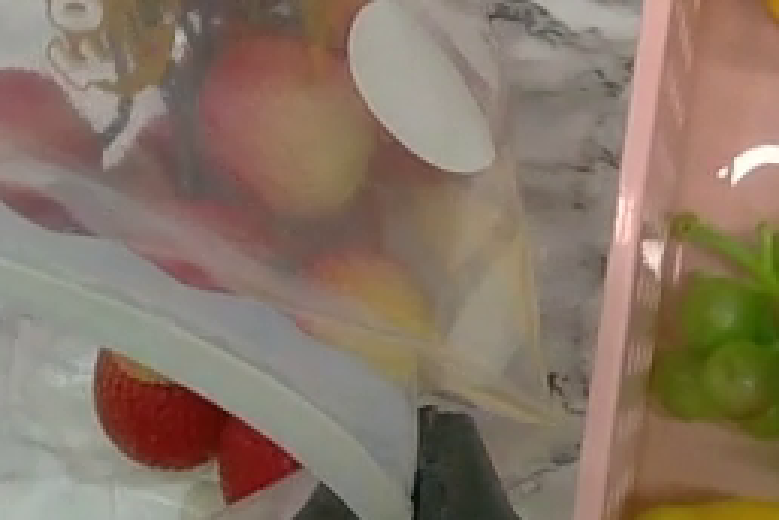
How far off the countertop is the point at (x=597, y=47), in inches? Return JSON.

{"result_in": 0.0}

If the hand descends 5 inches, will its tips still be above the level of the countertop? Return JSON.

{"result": true}

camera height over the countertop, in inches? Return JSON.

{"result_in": 12.5}

